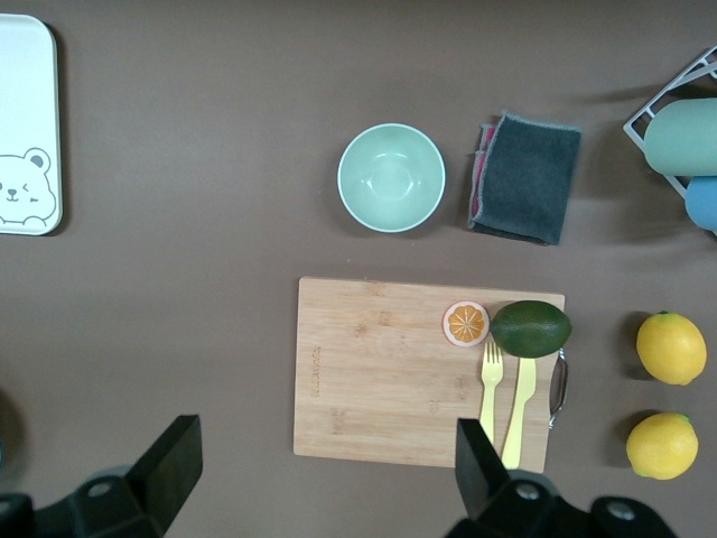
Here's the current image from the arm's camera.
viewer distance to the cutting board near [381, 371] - 551mm
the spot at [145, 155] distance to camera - 548mm
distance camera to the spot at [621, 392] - 552mm
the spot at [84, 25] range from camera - 533mm
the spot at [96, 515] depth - 96mm
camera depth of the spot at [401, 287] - 537mm
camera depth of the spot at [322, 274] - 555mm
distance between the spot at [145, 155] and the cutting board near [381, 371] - 408mm
